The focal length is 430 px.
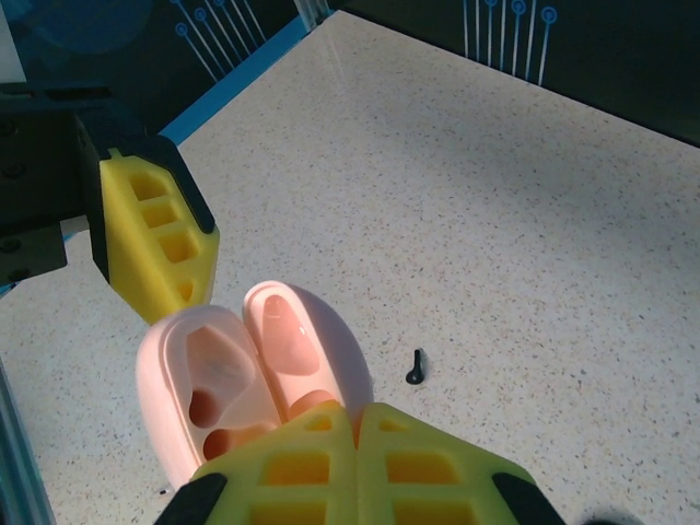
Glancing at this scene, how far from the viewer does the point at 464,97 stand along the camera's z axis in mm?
529

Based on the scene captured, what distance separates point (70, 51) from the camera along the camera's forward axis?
56.1 centimetres

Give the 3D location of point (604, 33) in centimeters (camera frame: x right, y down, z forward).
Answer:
(24.2, -22.4, 40.6)

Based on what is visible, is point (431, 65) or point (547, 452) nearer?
point (547, 452)

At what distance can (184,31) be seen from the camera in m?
0.637

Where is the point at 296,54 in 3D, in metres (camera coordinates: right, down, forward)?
(-0.086, -0.336, 0.673)

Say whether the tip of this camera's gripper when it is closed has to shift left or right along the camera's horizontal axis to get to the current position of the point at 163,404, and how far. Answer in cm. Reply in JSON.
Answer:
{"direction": "left", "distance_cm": 3.8}

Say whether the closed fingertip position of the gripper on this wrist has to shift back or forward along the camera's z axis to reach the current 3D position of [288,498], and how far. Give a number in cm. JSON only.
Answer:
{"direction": "back", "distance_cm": 3.5}

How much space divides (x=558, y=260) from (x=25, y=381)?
620mm

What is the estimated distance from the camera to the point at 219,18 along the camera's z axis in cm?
65.9

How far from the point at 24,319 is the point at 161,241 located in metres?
0.582

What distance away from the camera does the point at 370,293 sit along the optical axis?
0.440 metres

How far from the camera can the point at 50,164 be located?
0.141 m

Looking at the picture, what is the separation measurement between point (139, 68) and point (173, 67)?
51 mm

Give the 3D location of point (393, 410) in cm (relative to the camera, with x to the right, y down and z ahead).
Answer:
(0.8, 2.9, 8.5)

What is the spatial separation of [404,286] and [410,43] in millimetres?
383

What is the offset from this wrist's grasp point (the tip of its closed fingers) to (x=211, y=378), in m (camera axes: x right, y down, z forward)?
(-0.030, -0.011, -0.005)

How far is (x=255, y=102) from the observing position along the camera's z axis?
0.646m

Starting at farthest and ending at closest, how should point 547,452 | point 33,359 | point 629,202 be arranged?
1. point 33,359
2. point 629,202
3. point 547,452

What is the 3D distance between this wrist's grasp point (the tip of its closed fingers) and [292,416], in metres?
0.015

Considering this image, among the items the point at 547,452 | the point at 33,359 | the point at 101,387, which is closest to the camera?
the point at 547,452

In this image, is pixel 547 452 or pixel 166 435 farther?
pixel 547 452

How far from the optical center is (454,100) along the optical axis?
53.3 cm

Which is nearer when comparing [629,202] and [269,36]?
[629,202]

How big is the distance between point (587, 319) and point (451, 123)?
0.278 meters

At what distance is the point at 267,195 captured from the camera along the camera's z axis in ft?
1.795

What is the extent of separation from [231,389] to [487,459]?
5.2cm
